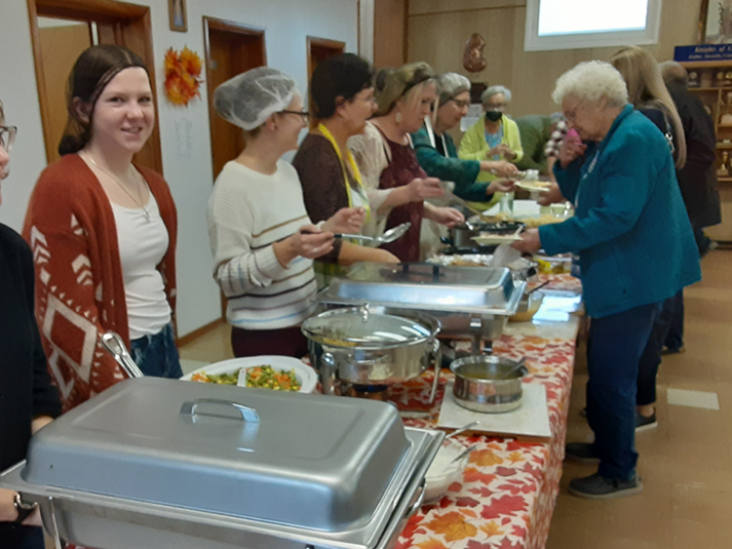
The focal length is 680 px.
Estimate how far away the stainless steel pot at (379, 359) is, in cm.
123.3
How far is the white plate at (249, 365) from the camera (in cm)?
136.4
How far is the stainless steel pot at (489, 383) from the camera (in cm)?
126.7
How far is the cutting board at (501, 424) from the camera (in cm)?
123.4
